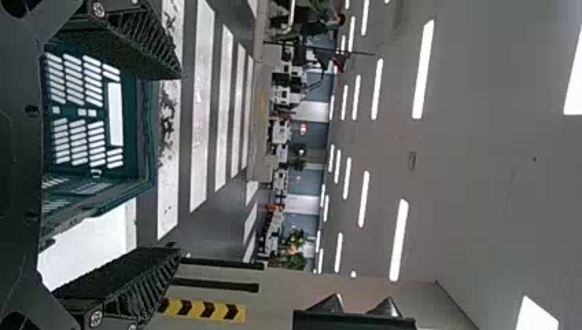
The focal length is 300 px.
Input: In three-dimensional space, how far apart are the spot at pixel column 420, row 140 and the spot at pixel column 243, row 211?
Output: Approximately 415.0 cm.
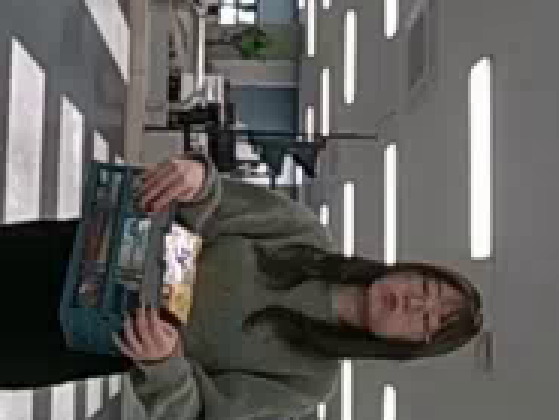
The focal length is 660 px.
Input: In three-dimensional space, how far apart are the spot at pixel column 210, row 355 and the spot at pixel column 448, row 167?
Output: Approximately 407.5 cm.
